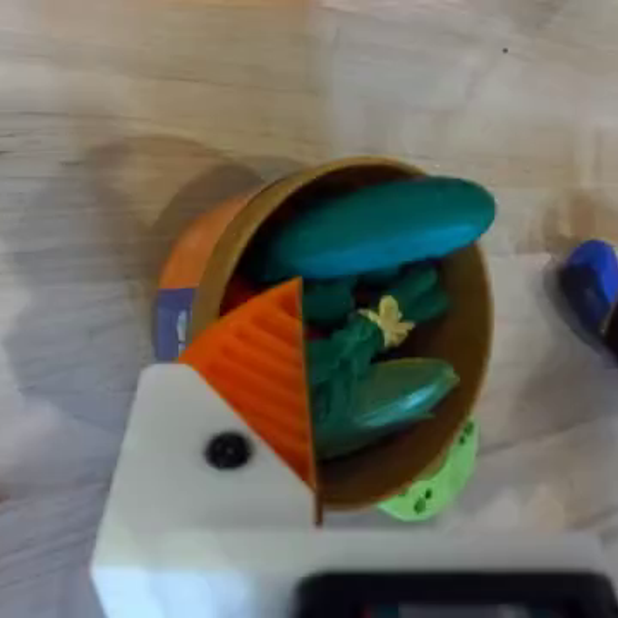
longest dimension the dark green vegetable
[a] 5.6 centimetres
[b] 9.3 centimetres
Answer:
[b]
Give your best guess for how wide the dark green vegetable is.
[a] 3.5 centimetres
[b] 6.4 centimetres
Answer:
[a]
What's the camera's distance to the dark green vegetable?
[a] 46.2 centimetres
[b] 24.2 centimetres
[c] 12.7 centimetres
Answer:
[b]
